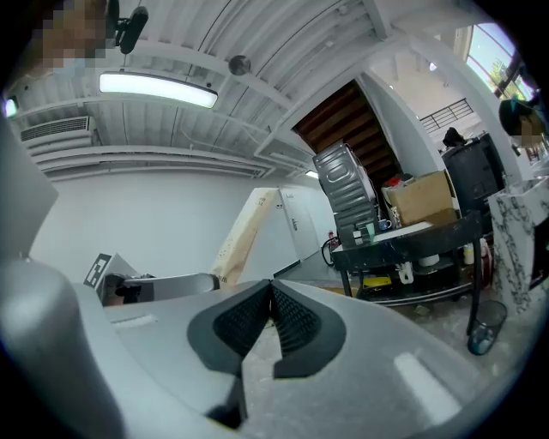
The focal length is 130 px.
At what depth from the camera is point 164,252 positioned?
4.873 ft

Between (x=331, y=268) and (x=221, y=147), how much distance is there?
9.608 ft

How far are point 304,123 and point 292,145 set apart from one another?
0.507 m

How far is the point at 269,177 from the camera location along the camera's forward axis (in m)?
3.267

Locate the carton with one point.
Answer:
[244,233]

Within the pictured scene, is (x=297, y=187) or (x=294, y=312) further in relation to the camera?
(x=297, y=187)

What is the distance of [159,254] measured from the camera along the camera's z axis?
4.730ft

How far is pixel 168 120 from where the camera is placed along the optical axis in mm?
1201

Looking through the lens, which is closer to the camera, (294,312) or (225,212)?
(294,312)

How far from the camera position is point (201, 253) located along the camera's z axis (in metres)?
1.807

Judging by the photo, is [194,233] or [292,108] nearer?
[292,108]

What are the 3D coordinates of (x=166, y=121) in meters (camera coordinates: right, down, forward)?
(-1.425, -1.282, 1.198)

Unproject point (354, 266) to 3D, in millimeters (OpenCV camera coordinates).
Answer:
(552, 336, 763)

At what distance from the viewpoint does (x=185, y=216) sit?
71.19 inches

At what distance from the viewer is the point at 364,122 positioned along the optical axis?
155.8 cm

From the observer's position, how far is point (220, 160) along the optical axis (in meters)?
2.041

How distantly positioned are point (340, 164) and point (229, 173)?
6.835 feet

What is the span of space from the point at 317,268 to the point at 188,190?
2.739m
